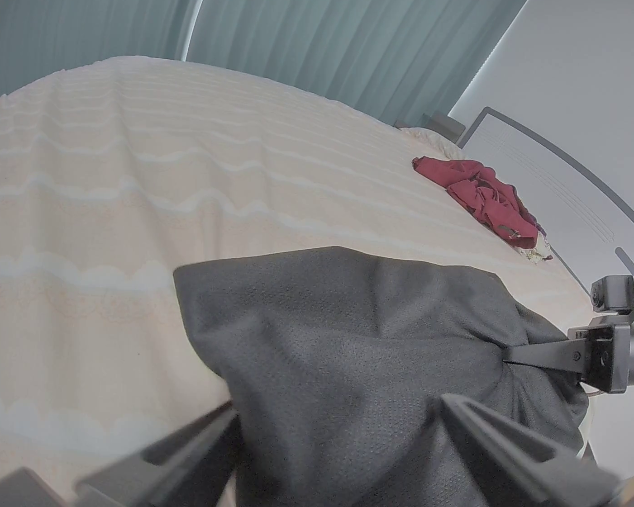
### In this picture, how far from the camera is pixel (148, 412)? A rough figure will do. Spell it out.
sixty-eight millimetres

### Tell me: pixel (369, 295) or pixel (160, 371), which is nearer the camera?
pixel (160, 371)

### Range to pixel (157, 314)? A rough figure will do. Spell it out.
one hundred millimetres

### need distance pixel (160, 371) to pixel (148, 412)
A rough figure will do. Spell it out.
eighteen millimetres

